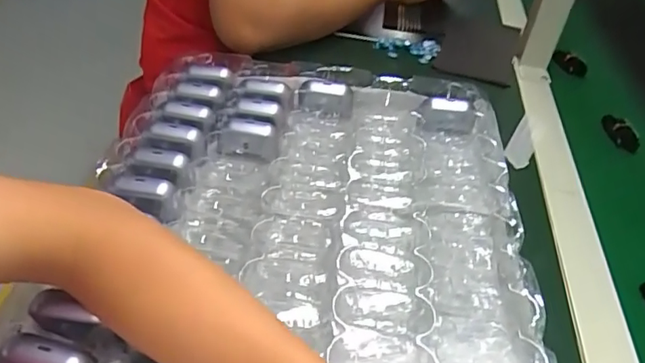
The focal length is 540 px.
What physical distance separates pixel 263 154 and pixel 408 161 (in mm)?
148

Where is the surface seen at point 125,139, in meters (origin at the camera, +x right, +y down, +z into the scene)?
(-0.178, -0.038, 0.486)

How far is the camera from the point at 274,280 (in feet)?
1.335

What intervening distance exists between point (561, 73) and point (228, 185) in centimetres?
52.8

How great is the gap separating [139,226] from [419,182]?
0.285m

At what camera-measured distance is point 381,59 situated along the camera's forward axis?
0.764 m

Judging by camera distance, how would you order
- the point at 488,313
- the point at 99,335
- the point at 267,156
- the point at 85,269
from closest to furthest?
1. the point at 85,269
2. the point at 99,335
3. the point at 488,313
4. the point at 267,156

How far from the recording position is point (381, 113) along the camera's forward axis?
602 mm

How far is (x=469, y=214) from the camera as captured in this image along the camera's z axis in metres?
0.489

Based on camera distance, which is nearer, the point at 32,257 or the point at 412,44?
the point at 32,257

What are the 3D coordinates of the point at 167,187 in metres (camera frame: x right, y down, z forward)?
(-0.127, 0.005, 0.443)

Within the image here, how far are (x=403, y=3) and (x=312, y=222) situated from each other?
509 mm

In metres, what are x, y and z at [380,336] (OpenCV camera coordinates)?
(0.042, 0.111, 0.386)

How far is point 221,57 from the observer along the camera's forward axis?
61.4cm

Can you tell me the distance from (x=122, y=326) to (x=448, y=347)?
0.218 m

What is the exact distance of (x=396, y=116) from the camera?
0.601m

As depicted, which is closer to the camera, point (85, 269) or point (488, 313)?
point (85, 269)

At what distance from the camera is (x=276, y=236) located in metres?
0.453

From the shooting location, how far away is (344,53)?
0.749 m

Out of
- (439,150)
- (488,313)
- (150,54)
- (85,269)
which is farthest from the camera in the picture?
(150,54)

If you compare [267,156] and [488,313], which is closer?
[488,313]

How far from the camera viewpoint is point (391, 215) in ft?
1.592

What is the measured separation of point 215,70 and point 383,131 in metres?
0.196
